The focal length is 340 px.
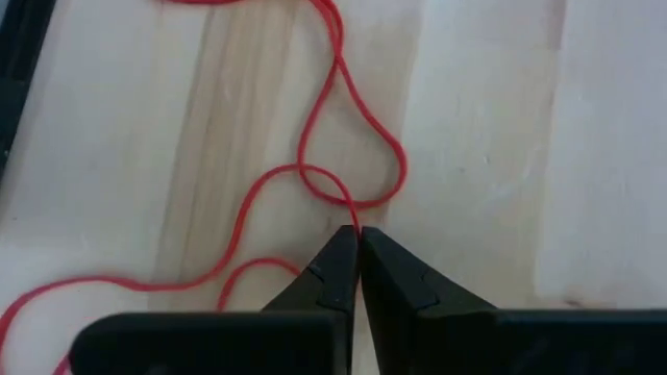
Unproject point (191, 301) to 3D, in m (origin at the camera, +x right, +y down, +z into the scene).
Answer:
(-0.046, 0.038, 0.111)

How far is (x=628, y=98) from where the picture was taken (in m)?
0.106

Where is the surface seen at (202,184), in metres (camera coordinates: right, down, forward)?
(-0.044, 0.000, 0.115)

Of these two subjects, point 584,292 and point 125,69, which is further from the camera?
point 125,69

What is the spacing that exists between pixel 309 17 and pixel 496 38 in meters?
0.064

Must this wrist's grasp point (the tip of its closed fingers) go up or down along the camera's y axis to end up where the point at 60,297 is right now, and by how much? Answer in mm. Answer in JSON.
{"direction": "down", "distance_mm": 19}

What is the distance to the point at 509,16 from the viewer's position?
113 mm

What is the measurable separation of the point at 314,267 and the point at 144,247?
0.071 metres

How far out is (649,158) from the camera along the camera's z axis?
0.103m

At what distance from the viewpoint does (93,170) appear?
12.0 cm

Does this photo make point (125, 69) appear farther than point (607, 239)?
Yes

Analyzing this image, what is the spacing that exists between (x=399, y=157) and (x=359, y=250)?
3.5 centimetres

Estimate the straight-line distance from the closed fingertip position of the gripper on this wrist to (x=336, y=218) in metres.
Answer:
0.013

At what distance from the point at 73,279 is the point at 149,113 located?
63 millimetres

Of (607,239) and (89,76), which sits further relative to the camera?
(89,76)

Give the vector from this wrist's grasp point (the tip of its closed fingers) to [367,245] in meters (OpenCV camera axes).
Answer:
(-0.001, -0.003, -0.017)

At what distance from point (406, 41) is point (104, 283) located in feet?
0.431

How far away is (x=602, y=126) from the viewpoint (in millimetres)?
105

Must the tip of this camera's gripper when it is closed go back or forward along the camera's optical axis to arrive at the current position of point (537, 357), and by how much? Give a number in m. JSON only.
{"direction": "back", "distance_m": 0.073}

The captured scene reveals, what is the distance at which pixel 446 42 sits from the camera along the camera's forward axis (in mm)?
114

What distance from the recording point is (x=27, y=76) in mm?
127

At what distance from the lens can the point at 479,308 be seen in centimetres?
6.0

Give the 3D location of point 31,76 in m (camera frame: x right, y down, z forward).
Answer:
(-0.113, -0.041, 0.127)

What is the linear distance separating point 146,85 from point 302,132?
0.061m

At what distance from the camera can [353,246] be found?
8.9 cm
